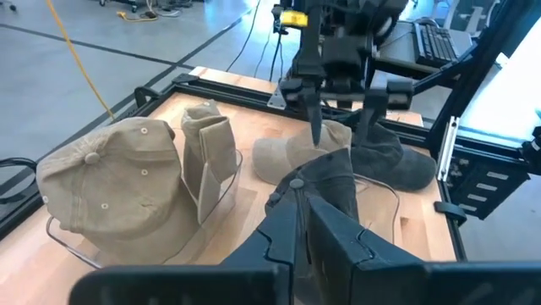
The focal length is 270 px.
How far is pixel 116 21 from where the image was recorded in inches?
145.96

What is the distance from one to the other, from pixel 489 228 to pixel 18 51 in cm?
435.0

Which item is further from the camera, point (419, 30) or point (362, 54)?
point (419, 30)

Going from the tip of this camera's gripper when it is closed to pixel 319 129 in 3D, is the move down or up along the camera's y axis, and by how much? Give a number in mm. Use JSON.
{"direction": "up", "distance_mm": 57}

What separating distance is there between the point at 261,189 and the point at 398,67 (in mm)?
816

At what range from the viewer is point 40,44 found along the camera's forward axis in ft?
9.780

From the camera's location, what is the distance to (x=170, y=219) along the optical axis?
0.406 meters

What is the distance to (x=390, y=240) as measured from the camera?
0.498 meters

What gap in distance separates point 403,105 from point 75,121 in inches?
93.90

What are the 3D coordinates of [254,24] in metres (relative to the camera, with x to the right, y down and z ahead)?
(-0.272, -1.894, 3.937)

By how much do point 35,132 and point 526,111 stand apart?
14.043ft

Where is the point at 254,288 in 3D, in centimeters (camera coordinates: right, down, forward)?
(-0.2, 1.7, 3.5)

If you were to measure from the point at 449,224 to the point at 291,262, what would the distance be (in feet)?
1.980

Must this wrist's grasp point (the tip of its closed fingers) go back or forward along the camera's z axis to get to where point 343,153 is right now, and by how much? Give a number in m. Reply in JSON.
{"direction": "forward", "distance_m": 0.273}

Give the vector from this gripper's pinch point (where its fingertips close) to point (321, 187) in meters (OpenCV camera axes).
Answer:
(0.056, 0.025, 0.263)

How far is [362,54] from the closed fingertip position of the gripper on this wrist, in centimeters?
29.4

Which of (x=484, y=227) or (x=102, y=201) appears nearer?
(x=102, y=201)

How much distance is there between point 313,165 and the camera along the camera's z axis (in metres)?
0.394

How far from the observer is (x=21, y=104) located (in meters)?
2.160

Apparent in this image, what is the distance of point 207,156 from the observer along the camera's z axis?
14.30 inches

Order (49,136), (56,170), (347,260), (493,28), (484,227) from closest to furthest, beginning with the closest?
(347,260) → (56,170) → (493,28) → (484,227) → (49,136)

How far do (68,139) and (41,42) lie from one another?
1.939 metres

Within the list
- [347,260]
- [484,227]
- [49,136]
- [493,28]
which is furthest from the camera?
[49,136]

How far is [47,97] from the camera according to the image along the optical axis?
89.56 inches

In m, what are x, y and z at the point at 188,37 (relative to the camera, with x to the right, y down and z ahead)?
(-1.082, -1.516, 3.510)

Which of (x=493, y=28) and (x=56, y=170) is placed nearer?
(x=56, y=170)

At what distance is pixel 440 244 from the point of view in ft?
1.648
